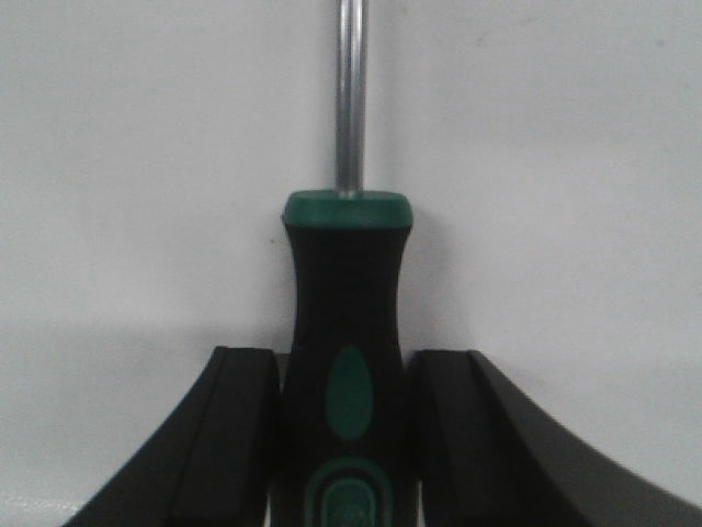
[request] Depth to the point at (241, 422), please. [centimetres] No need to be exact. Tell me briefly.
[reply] The point at (241, 422) lies at roughly 8 cm from the camera.
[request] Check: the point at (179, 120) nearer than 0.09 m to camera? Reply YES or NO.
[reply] NO.
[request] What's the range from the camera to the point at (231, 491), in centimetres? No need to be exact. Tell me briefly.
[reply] In this image, the depth of the point at (231, 491) is roughly 7 cm.
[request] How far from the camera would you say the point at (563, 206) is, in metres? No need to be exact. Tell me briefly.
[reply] Along the camera's viewing axis, the point at (563, 206) is 0.12 m out.
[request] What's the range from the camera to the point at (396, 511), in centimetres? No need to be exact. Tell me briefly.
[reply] The point at (396, 511) is at a depth of 10 cm.
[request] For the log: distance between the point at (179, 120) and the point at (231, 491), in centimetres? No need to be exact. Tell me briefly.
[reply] The point at (179, 120) and the point at (231, 491) sit about 7 cm from each other.
